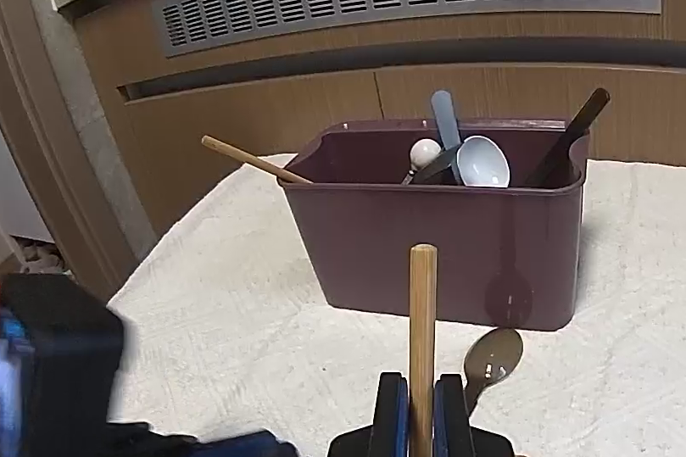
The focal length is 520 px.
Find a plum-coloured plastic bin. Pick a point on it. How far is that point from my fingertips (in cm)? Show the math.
Where the fingertips would meet: pixel (422, 397), depth ≈ 12.9 cm
Plum-coloured plastic bin: pixel (504, 242), depth ≈ 29.1 cm
Forward = object depth − fingertip depth = 29.1 − 12.9 = 16.2 cm
Right of the fingertips ≈ 4.7 cm
Down from the fingertips ≈ -4.3 cm
Straight-line distance = √(forward² + right² + down²) = √(16.2² + 4.7² + (-4.3)²) = 17.4 cm
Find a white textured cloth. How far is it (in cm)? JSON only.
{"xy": [668, 403], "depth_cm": 26.1}
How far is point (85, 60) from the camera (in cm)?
66.3
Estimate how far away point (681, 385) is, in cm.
26.8
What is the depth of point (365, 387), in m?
0.313
